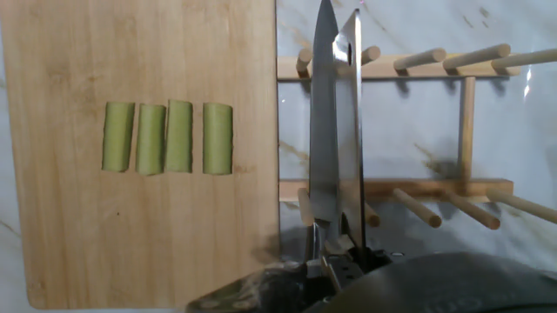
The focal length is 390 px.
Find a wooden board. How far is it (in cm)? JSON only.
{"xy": [137, 242], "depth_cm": 36.3}
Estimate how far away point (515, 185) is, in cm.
37.5
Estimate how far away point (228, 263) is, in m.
0.365
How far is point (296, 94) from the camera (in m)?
0.364
